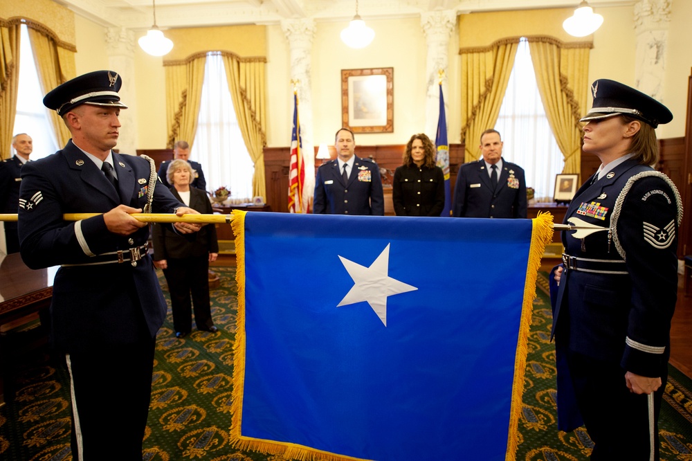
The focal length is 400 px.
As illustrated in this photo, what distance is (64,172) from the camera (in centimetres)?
146

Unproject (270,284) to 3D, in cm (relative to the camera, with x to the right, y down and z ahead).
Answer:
(-28, 20, 148)

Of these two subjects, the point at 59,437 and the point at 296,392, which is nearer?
the point at 296,392

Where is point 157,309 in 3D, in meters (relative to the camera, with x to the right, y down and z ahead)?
(-0.78, 0.32, 1.65)

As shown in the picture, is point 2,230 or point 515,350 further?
point 2,230

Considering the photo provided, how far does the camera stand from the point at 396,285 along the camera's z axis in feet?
4.53

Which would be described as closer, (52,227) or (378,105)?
(52,227)

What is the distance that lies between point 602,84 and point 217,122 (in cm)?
764

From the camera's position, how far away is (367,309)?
1407 mm

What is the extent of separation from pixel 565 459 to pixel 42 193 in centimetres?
253

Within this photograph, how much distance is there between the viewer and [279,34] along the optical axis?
25.0ft

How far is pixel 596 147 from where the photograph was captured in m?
1.49

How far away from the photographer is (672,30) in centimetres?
630

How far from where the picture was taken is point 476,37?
7180mm

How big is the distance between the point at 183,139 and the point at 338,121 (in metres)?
3.14

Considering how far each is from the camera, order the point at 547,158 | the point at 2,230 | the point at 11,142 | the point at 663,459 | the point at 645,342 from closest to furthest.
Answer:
the point at 645,342 < the point at 663,459 < the point at 2,230 < the point at 11,142 < the point at 547,158

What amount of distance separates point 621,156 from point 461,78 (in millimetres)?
6500

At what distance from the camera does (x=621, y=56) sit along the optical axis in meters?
6.93

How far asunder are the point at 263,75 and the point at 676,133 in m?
6.91

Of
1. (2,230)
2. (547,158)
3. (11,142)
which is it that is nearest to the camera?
(2,230)

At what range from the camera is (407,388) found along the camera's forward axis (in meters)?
1.38

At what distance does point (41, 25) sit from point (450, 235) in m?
7.77

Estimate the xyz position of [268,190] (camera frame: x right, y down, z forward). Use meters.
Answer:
(-1.53, -0.79, 7.93)
